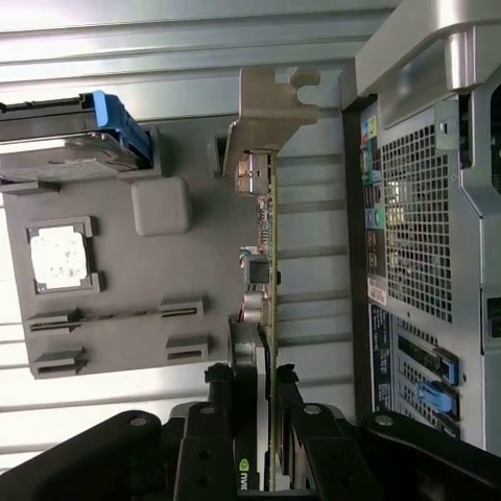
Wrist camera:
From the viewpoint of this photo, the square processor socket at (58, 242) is 33.6 centimetres away.
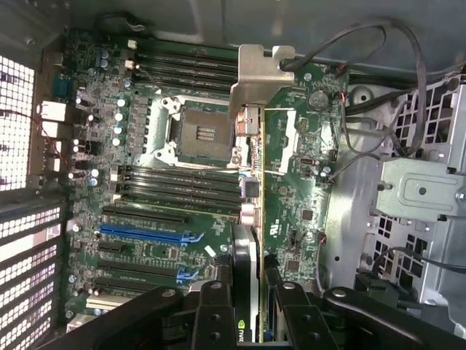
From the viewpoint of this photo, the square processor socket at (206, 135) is 30.6 centimetres away.
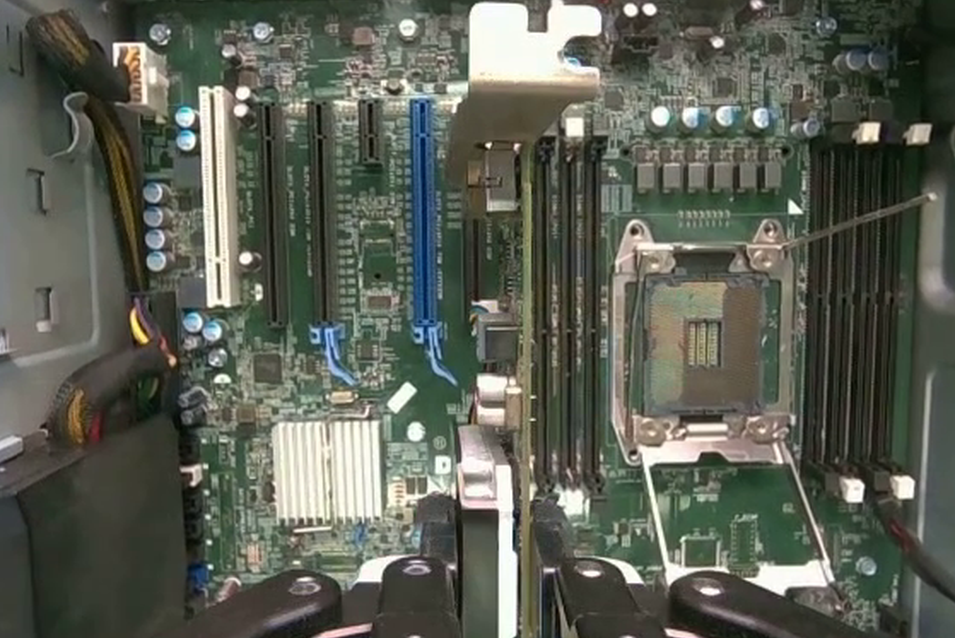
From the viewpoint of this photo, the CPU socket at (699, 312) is 27.9 centimetres away.
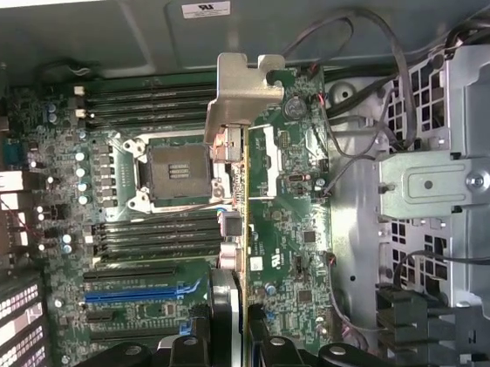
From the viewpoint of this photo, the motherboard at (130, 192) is 33.0 centimetres away.
